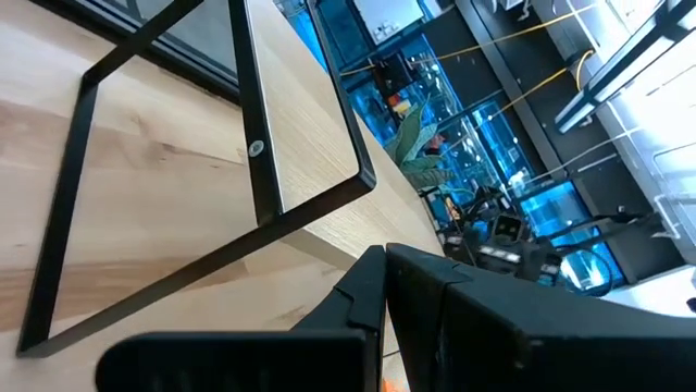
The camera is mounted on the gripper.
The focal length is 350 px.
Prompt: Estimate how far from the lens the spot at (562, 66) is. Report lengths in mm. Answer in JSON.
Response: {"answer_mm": 4141}

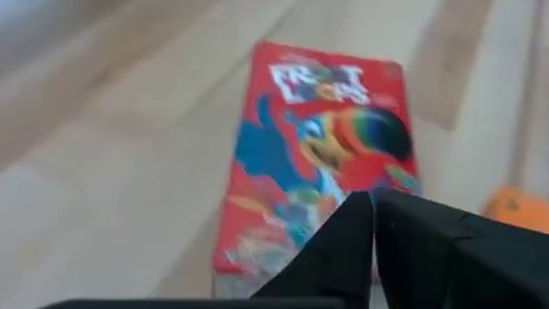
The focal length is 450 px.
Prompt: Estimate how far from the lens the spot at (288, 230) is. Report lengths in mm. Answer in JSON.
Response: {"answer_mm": 152}

